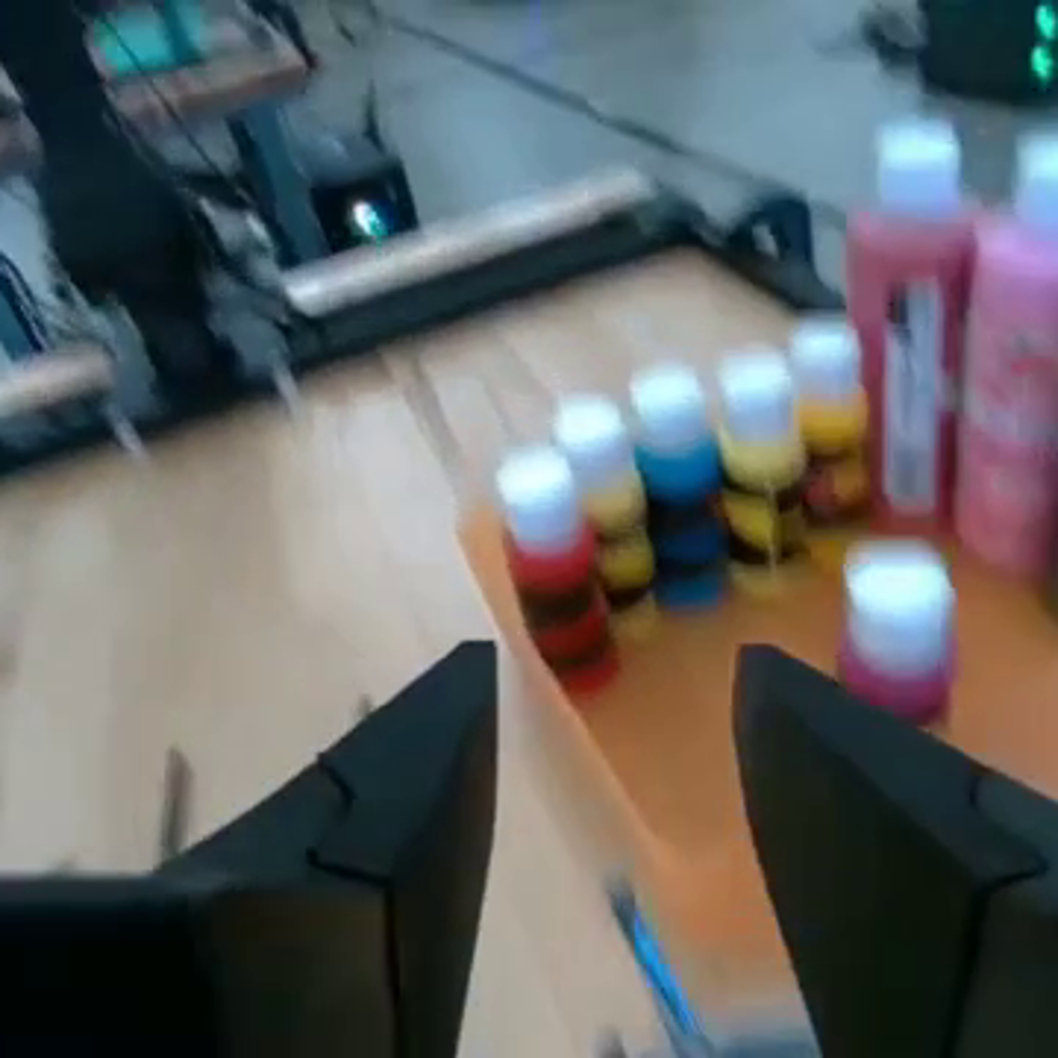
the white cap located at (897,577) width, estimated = 26 millimeters.
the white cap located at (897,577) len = 38 millimeters.
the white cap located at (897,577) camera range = 260 millimeters.
